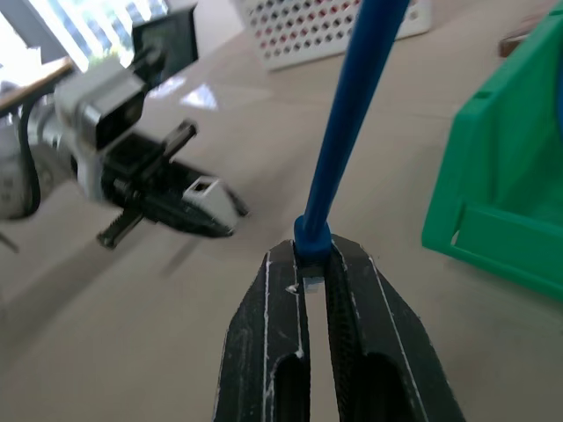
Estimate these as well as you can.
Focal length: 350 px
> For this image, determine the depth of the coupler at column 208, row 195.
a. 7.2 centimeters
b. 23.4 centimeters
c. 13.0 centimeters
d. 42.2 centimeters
b.
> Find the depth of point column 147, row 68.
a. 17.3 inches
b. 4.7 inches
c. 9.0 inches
c.
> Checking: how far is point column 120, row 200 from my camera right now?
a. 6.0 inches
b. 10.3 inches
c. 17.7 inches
b.
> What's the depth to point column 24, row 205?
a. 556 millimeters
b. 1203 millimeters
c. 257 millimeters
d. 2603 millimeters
c.
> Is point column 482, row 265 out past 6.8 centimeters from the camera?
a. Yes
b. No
a.
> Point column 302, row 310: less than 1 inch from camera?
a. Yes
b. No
b.
